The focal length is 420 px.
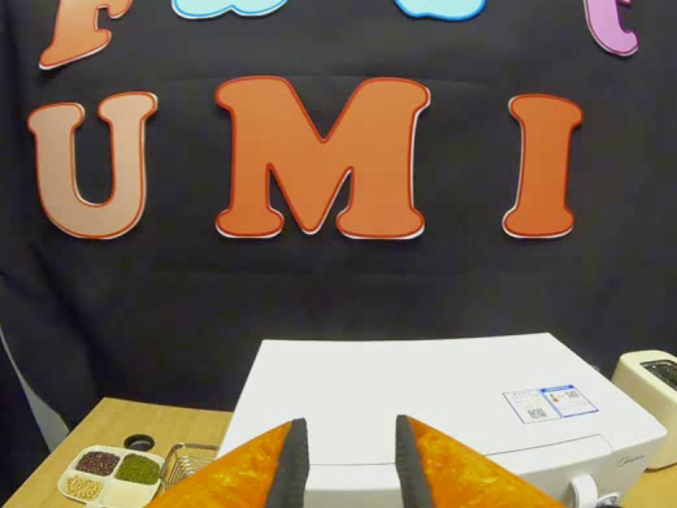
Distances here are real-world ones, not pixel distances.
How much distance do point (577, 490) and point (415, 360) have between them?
0.265m

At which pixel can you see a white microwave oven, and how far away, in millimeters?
(420, 403), 386 millimeters

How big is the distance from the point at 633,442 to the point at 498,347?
250 millimetres

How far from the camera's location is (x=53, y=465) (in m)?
0.500

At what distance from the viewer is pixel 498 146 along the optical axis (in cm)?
69.1

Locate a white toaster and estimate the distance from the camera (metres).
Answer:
[668, 400], 0.448 metres

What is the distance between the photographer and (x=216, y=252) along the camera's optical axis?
28.54 inches

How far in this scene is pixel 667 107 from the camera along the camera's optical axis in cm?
67.2

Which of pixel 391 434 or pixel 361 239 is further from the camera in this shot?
pixel 361 239

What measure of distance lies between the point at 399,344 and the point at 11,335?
97.4 centimetres

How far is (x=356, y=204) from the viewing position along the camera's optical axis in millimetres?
697

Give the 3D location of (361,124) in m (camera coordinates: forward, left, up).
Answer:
(0.666, -0.039, 0.247)

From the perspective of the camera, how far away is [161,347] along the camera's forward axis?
0.789m

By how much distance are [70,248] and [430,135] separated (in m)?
0.758

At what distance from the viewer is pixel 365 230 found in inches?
27.91

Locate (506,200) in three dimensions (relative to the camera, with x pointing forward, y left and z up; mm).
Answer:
(714, -307, 110)

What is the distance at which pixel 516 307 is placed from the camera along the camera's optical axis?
757mm

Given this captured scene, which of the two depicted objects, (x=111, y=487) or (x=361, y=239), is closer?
(x=111, y=487)

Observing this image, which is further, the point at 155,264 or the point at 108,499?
the point at 155,264
